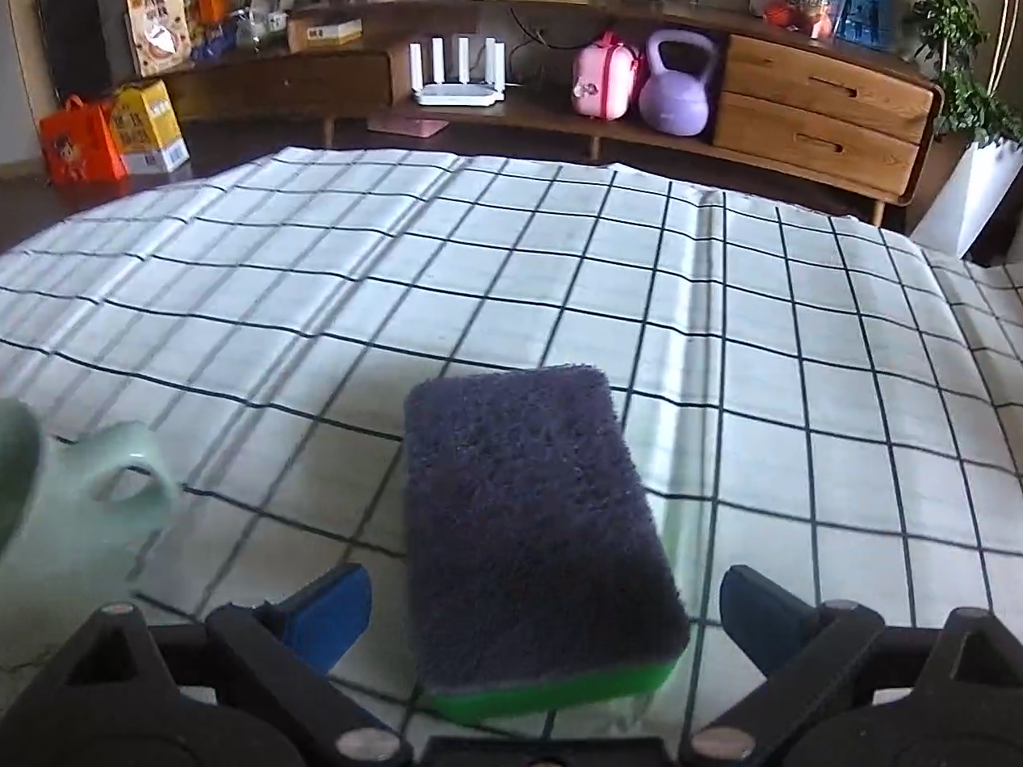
The physical width of the sponge comes out to 6.6 cm.
Of the purple kettlebell and the sponge, the camera is farther from the purple kettlebell.
